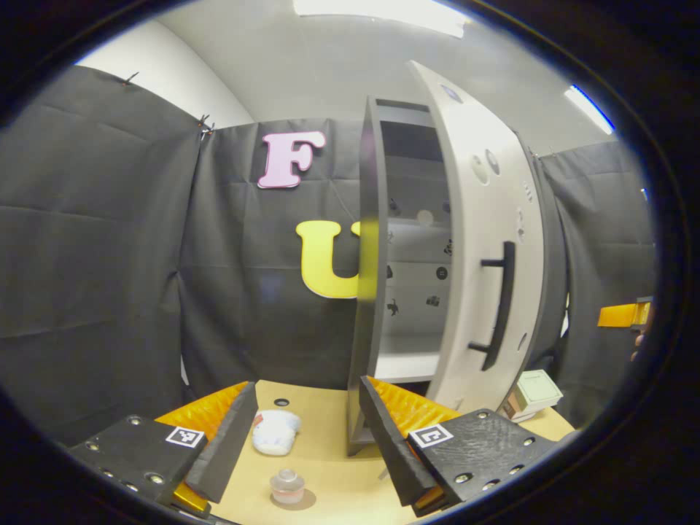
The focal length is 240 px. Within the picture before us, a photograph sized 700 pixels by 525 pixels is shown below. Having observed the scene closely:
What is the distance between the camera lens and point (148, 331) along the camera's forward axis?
0.573m

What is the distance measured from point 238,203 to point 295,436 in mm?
966

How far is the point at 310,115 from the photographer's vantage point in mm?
2133

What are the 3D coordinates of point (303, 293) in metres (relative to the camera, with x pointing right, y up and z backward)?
(-0.161, -0.125, -0.801)

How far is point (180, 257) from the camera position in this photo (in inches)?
30.24

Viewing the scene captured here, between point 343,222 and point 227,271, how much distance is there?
48.4 cm

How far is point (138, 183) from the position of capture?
1.790 feet

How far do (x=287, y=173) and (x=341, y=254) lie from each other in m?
0.443

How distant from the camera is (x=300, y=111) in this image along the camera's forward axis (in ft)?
6.784

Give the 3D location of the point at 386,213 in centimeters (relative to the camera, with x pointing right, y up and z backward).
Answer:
(5.9, 8.8, -35.9)

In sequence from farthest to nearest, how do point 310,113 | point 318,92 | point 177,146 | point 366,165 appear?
point 310,113 > point 318,92 > point 177,146 > point 366,165

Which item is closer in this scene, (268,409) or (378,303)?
(378,303)

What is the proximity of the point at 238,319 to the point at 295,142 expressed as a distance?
88.4 centimetres

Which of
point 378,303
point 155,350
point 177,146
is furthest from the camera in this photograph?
point 177,146

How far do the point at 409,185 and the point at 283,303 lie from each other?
62.3cm

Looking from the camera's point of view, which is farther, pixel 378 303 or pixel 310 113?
pixel 310 113

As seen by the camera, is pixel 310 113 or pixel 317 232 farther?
pixel 310 113

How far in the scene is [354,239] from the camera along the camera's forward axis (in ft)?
2.699

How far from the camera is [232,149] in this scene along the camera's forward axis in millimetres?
854

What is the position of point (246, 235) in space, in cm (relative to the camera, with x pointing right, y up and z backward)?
(-38.5, 12.0, -80.8)

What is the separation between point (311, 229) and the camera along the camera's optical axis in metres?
0.819

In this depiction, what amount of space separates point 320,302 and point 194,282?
0.511m

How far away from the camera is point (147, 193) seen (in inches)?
23.41
